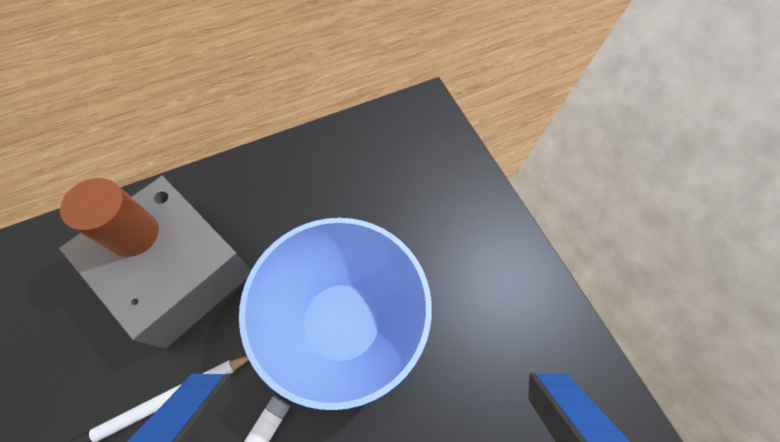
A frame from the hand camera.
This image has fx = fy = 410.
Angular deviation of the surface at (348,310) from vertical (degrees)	90 deg
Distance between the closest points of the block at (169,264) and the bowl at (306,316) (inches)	1.1 in
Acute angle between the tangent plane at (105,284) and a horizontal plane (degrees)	0 deg
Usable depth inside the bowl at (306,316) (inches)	2.6 in
